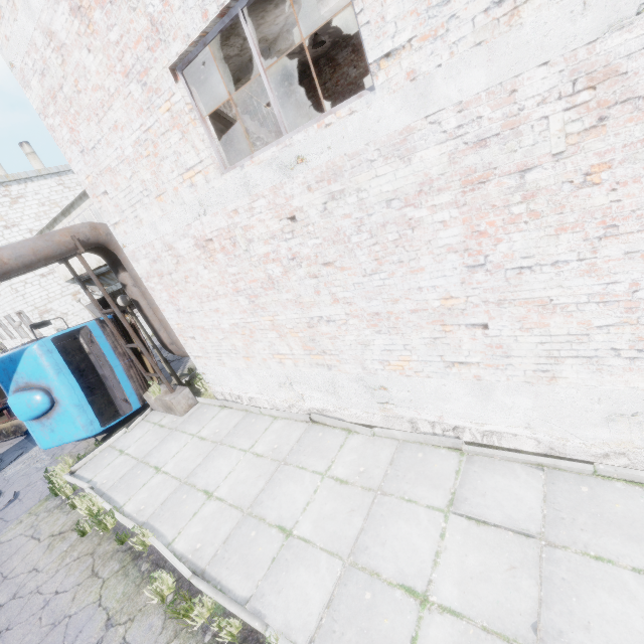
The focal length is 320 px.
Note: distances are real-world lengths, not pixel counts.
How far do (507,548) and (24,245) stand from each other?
9643 millimetres

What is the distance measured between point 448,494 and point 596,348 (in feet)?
8.38

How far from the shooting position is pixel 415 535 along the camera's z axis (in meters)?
4.04

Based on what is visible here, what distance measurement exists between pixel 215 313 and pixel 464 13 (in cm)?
582

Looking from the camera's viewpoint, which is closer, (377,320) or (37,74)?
(377,320)

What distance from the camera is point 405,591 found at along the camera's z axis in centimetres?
358

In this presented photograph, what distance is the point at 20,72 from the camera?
19.3 feet

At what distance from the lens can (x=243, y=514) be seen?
17.3 ft

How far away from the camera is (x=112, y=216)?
6.84m

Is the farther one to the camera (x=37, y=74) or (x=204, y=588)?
(x=37, y=74)

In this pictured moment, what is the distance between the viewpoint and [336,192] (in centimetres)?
393

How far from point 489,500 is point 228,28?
269 inches

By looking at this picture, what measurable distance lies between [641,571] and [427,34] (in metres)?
5.27

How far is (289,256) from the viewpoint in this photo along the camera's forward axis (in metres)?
4.86

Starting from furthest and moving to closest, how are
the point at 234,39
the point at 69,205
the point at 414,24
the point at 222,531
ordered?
the point at 69,205, the point at 222,531, the point at 234,39, the point at 414,24

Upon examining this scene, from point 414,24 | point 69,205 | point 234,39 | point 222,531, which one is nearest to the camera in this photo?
point 414,24

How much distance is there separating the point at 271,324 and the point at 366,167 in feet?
10.8

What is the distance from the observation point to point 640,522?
3.36m

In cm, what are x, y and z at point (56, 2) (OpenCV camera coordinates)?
(-380, -457, 461)

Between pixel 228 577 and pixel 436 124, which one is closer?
pixel 436 124

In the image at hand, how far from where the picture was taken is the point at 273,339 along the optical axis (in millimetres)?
6180

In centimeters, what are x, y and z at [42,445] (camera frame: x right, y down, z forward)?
(-759, 335, 875)

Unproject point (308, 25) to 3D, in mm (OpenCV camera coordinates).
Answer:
(-194, -4235, 4602)
